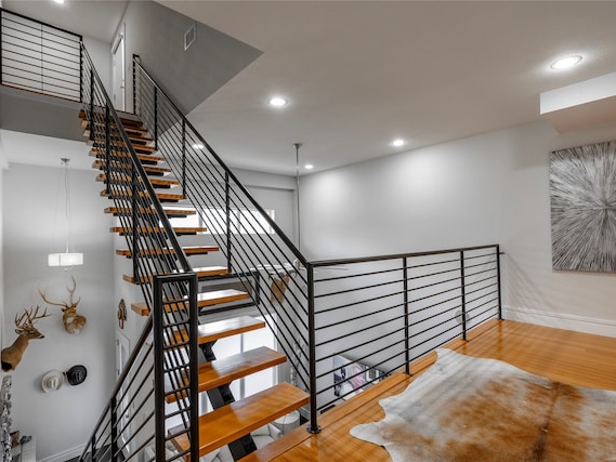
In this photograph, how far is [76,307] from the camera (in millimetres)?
5693

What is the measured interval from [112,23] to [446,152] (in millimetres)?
6500

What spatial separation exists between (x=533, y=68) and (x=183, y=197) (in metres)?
3.53

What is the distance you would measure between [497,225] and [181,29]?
14.7 feet

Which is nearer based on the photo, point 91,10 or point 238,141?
point 238,141

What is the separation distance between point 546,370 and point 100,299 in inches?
269

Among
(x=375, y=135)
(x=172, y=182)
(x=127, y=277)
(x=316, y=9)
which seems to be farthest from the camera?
(x=375, y=135)

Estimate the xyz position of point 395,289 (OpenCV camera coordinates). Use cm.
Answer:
(149, 99, 539)

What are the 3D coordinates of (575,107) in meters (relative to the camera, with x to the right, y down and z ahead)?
(2.48, -1.15, 2.98)

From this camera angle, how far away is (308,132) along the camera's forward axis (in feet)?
13.4

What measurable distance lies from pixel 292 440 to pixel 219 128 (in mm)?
3353

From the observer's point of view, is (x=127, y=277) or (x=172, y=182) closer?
(x=127, y=277)

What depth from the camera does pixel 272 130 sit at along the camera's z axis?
12.9 ft

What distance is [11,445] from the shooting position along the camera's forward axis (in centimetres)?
470

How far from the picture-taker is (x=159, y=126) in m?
4.15

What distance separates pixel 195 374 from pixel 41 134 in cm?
403

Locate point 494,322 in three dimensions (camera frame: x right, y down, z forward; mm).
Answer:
(2349, 1162, 4025)

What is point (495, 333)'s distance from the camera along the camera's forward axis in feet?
11.9

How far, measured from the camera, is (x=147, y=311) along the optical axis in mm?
2292

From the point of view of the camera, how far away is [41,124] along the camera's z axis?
12.0ft

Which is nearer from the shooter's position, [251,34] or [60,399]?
[251,34]

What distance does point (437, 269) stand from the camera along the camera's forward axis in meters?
4.75

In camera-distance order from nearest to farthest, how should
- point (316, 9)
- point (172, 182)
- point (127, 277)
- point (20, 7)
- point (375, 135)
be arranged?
point (316, 9) < point (127, 277) < point (172, 182) < point (375, 135) < point (20, 7)
